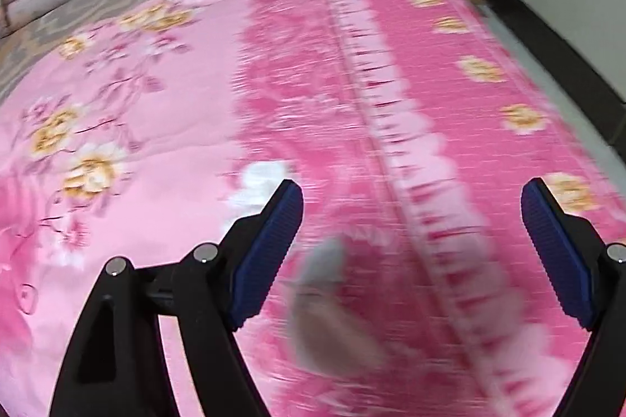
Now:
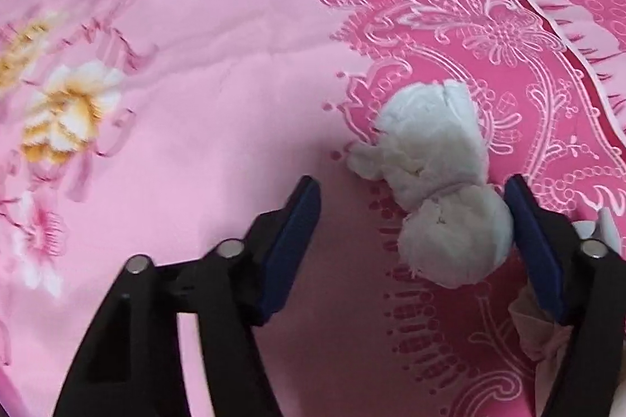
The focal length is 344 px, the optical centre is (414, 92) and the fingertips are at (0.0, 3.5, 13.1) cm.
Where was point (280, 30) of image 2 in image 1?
[206, 132]
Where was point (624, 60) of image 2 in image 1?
[427, 138]
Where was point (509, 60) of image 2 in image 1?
[325, 147]
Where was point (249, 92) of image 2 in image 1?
[186, 166]
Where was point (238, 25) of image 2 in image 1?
[187, 129]
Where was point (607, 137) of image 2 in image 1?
[383, 194]
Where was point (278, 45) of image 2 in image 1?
[203, 141]
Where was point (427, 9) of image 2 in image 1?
[289, 116]
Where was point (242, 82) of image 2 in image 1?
[183, 161]
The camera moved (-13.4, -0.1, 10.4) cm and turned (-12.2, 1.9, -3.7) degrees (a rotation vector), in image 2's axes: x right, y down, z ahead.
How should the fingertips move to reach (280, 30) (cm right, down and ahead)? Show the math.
Same point in image 1: (206, 132)
Lens distortion: too large to triangulate
Depth by eye: about 17.5 cm
Right of the camera: about -7.3 cm
Down from the camera: about -3.3 cm
Offset = (right, down, depth) - fingertips = (-7.3, -3.3, 17.5) - (0.0, 3.5, 13.1) = (-7.3, -6.8, 4.4) cm
Between the fingers? no
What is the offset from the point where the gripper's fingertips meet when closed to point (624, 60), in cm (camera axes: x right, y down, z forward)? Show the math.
Same point in image 1: (427, 138)
Lens distortion: too large to triangulate
Depth by eye: about 19.1 cm
Right of the camera: about 13.5 cm
Down from the camera: about -2.1 cm
Offset = (right, down, depth) - fingertips = (13.5, -2.1, 19.1) - (0.0, 3.5, 13.1) = (13.5, -5.6, 6.0) cm
Between the fingers? no
